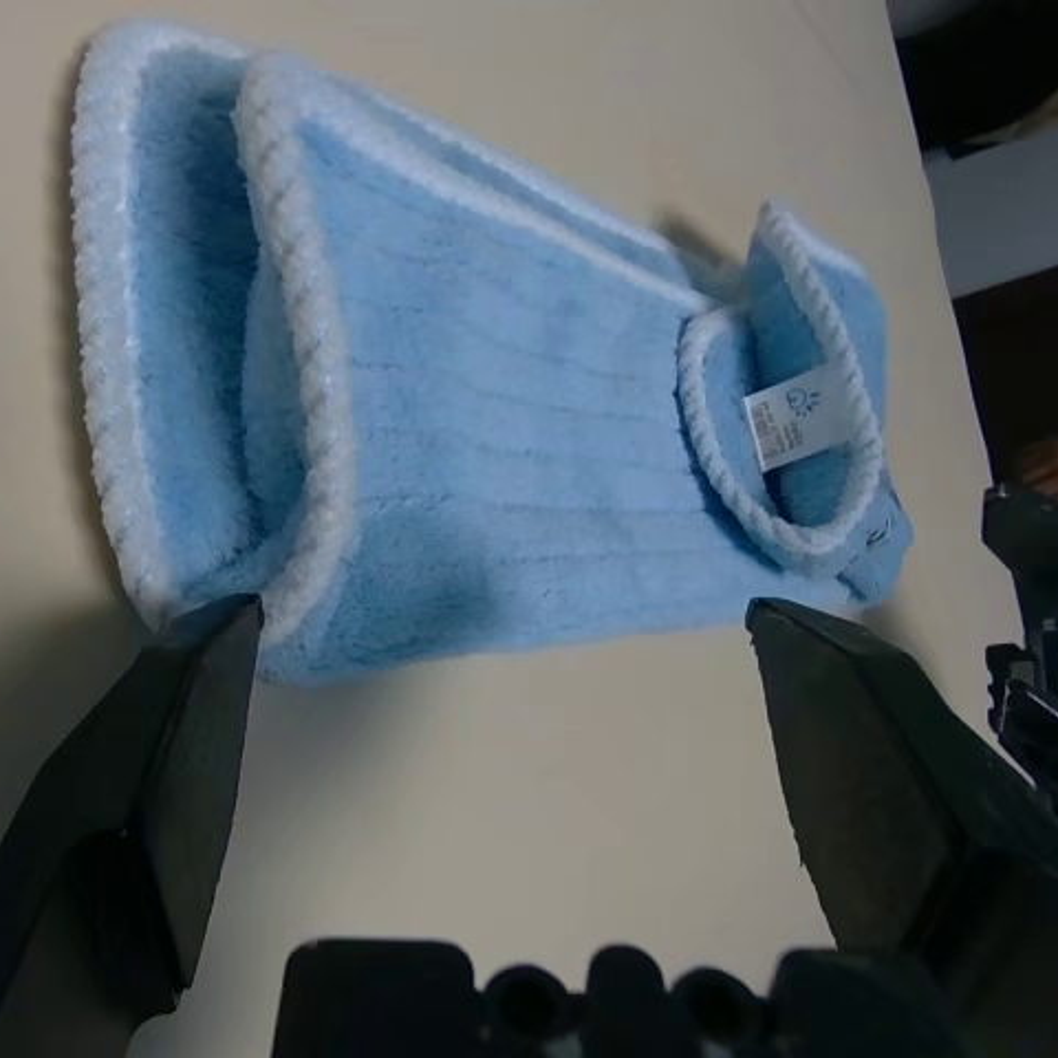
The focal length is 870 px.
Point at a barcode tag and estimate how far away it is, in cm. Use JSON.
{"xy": [799, 417], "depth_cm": 23.6}
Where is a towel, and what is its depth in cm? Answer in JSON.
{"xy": [415, 397], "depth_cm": 15.8}
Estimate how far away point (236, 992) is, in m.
0.14
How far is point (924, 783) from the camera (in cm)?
7.8
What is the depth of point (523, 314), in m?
0.19
